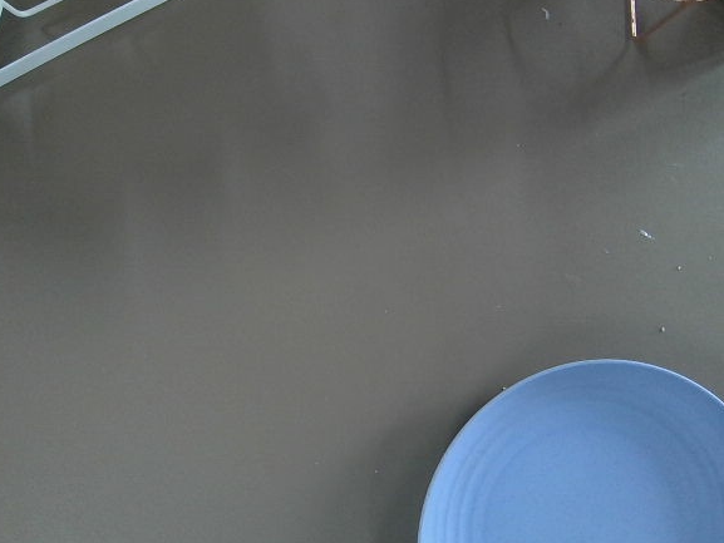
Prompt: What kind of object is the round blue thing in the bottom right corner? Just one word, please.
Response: Dish

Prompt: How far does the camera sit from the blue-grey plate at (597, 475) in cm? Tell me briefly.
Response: 36.8 cm or so.

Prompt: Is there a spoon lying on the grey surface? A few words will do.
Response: No, no spoon there.

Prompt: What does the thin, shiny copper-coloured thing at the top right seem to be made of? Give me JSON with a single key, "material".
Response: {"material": "metal"}

